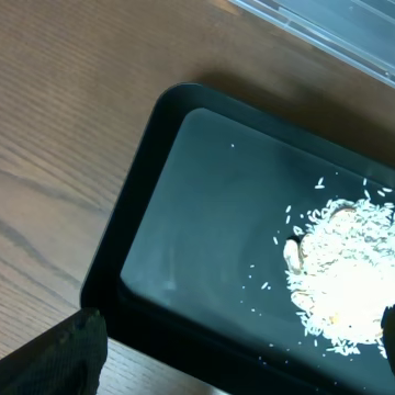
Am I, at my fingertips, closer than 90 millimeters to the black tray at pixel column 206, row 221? no
